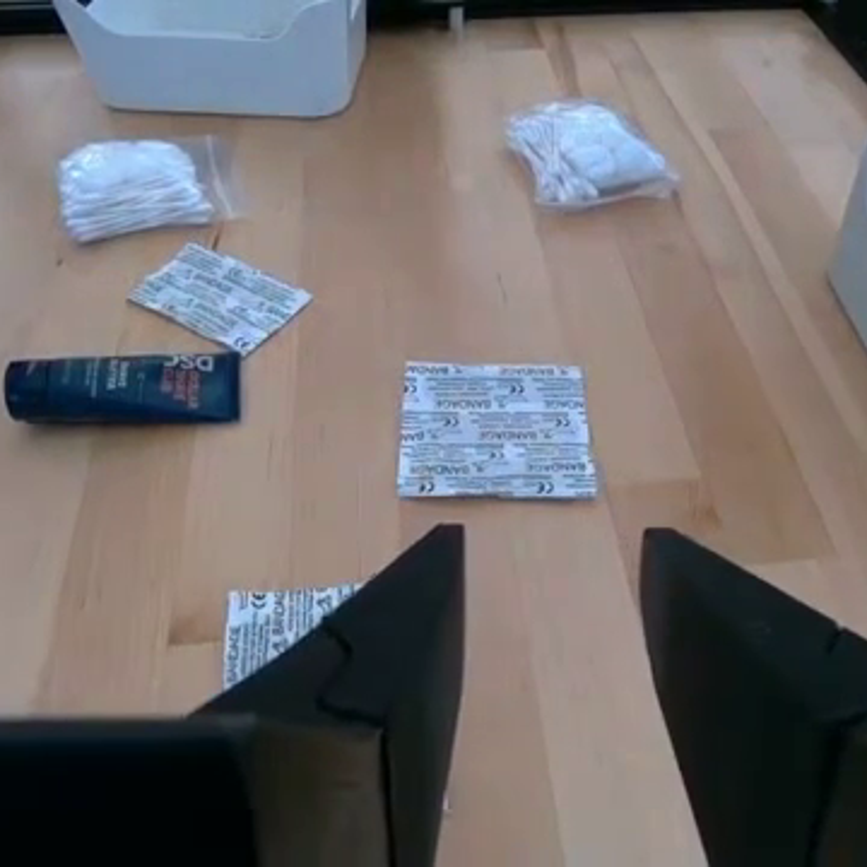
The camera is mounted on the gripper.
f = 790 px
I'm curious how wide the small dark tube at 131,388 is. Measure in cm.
3.2 centimeters.

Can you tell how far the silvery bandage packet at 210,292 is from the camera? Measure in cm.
43.5 centimeters.

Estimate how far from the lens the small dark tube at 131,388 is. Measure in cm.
36.8 centimeters.

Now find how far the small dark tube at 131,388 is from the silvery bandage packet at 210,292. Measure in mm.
90 millimeters.

